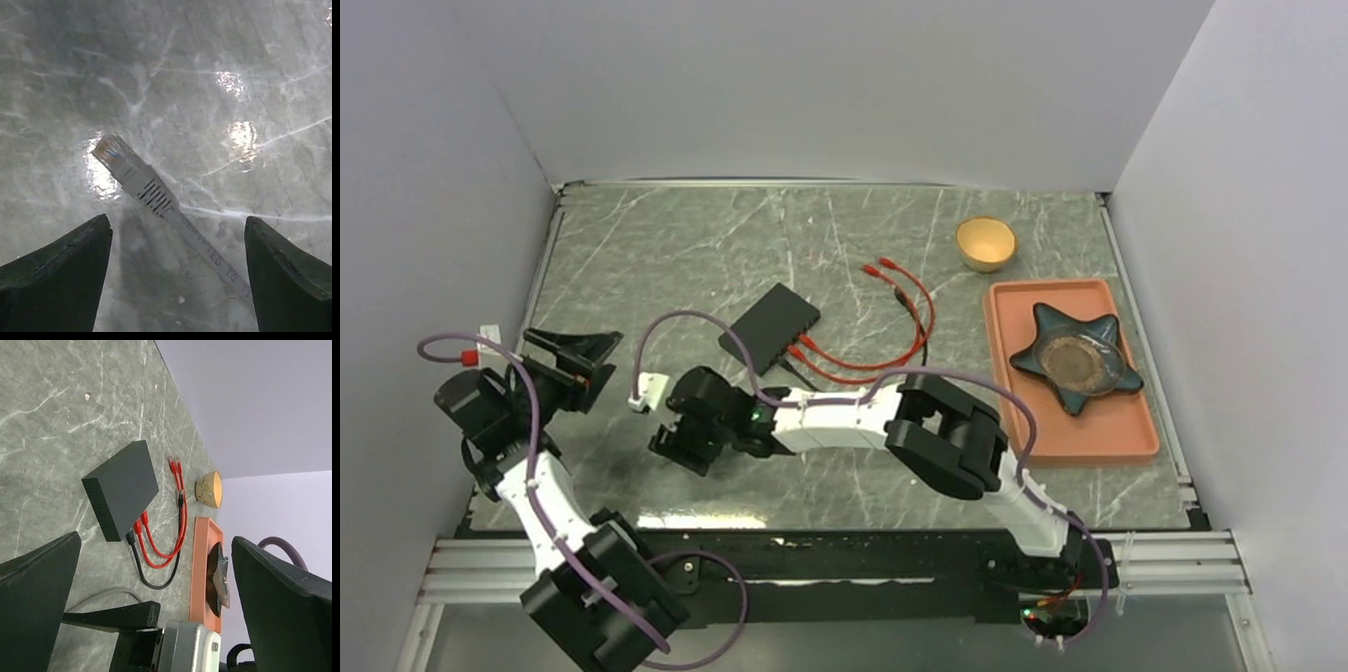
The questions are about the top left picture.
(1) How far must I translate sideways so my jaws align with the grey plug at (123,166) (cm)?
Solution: Left: 2.6 cm.
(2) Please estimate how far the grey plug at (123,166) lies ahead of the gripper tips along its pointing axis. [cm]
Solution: 3.2 cm.
